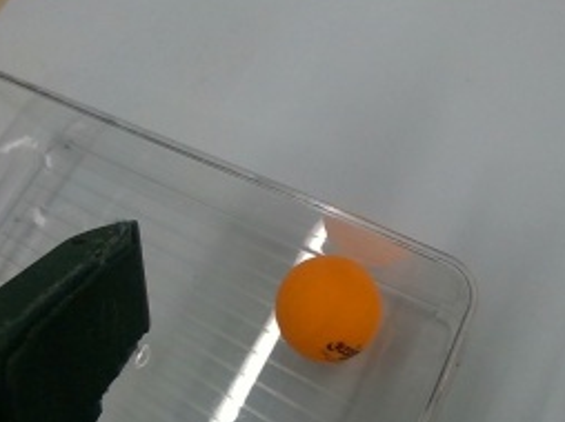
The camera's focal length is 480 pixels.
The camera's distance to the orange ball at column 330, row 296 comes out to 17 centimeters.
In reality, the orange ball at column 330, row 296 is 4 centimeters wide.
